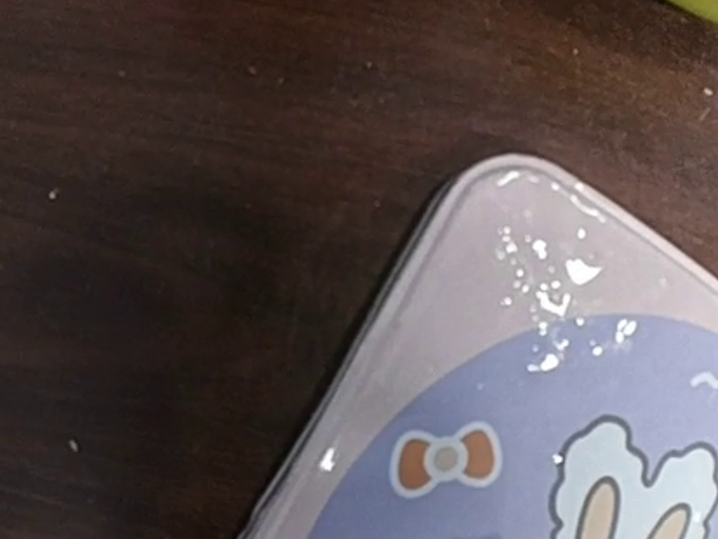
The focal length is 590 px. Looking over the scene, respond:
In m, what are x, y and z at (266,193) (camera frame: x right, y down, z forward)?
(-0.021, -0.017, 0.131)

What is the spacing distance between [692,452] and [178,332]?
128 mm

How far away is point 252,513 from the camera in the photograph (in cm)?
12.1

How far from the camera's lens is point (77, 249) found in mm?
126

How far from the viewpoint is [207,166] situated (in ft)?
0.430

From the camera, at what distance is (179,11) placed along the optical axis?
135mm

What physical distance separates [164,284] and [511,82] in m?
0.097

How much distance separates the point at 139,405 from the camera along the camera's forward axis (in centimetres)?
12.3

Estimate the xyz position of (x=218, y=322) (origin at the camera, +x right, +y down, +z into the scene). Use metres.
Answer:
(-0.031, 0.012, 0.127)

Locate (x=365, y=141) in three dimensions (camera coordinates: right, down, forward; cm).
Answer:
(0.2, -3.0, 13.5)

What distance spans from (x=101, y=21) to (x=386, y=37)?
7.3 cm

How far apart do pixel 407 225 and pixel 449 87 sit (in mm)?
37

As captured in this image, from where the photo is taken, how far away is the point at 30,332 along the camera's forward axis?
123 millimetres

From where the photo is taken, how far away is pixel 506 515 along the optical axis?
0.120 metres

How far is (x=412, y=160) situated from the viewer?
0.135 metres

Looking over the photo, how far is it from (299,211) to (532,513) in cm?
8.7

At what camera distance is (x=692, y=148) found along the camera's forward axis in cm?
14.3

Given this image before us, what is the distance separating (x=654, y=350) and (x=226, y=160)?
0.110 m
